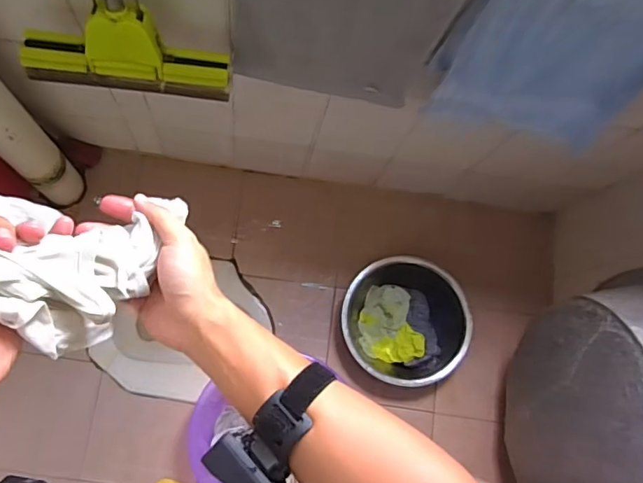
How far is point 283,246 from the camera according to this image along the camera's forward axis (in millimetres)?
1454

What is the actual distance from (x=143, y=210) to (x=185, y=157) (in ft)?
3.489

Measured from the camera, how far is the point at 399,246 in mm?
1403

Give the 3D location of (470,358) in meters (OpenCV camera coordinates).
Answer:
(0.402, 0.328, 1.461)

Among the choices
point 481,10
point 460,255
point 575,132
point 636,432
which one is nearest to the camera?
point 481,10

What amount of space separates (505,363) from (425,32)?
0.974 metres

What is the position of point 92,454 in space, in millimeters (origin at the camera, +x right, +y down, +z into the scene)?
(-608, 566, 1257)

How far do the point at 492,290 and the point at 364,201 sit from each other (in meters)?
0.469

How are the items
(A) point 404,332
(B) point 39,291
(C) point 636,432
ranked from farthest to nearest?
(A) point 404,332, (C) point 636,432, (B) point 39,291

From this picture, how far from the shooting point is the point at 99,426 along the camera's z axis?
50.24 inches

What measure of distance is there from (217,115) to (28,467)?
39.06 inches

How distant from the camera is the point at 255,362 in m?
0.368

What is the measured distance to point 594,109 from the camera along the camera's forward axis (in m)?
0.965

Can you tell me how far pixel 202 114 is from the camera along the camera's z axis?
119.2cm

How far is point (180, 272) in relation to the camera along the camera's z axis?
386mm

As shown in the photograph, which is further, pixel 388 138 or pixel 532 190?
pixel 532 190

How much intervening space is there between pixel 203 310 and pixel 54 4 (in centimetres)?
70.8

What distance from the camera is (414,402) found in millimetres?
1419

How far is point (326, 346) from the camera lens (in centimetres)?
143.8

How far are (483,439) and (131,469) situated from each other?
934 mm

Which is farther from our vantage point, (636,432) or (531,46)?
(636,432)

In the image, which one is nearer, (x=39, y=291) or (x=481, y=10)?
(x=39, y=291)

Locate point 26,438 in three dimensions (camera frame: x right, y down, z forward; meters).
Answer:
(-0.756, 0.506, 1.195)
